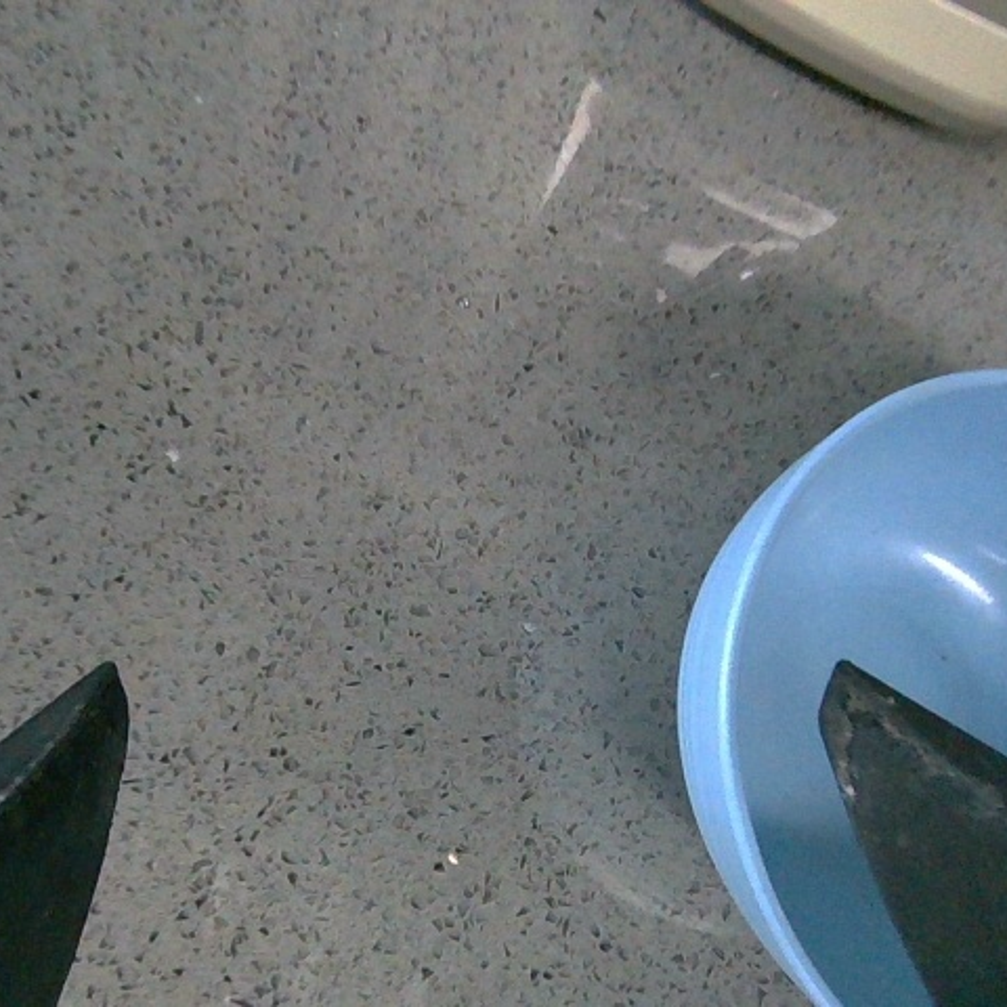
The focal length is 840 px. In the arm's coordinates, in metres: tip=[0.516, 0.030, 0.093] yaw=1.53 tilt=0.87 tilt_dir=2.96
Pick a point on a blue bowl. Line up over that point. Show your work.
Blue bowl: at (901, 554)
Going straight down, the gripper lands at: (360, 742)
Gap right in the picture ≈ 0.127 m
Gap up in the picture ≈ 0.045 m
Picture right, in the arm's axes = (cos(yaw), sin(yaw)) = (cos(1.53), sin(1.53)) = (0.041, 0.999)
Picture up, in the arm's axes = (-sin(yaw), cos(yaw)) = (-0.999, 0.041)
Move = gap right * picture right + gap up * picture up = 0.127 * (0.041, 0.999) + 0.045 * (-0.999, 0.041) = (-0.040, 0.129) m
Target = tip + move = (0.516, 0.030) + (-0.040, 0.129) = (0.476, 0.159) m
Length of the move = sqrt((-0.040)^2 + 0.129^2) = 0.135 m
Lined up before moving (within 0.02 m)? 0.135 >= 0.02, so no
